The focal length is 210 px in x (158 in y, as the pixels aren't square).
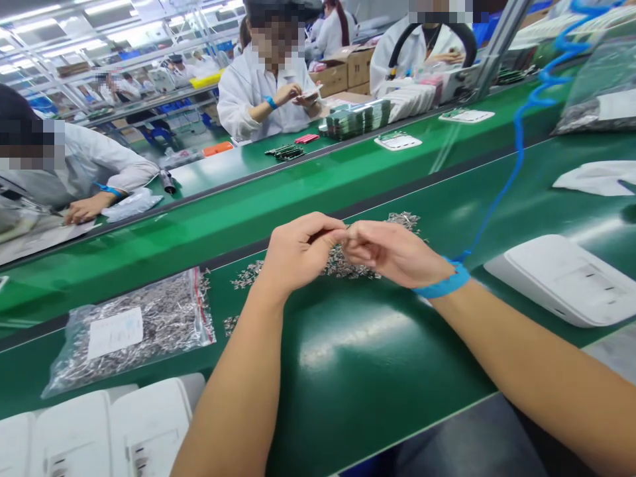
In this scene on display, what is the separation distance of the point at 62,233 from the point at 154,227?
0.281m

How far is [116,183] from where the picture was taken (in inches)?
25.72

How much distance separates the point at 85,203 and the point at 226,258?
2.102 feet

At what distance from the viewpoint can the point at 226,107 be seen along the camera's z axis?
0.746m

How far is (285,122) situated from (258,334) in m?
1.084

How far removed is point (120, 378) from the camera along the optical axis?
0.870 ft

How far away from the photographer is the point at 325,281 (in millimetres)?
404

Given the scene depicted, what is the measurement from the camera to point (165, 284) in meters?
0.357

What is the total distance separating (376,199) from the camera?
51.2 centimetres

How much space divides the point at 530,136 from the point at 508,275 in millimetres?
567

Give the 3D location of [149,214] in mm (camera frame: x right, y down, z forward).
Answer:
(-533, -101, 590)

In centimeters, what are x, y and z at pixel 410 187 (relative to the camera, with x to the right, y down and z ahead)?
(21.5, -16.0, 53.7)

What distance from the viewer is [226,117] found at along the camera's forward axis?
76.3 cm

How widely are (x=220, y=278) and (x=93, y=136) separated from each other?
0.855 m

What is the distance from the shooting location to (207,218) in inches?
24.25

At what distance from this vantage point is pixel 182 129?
3403 mm

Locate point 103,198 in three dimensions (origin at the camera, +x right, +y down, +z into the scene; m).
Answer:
(-0.729, -0.181, 0.610)
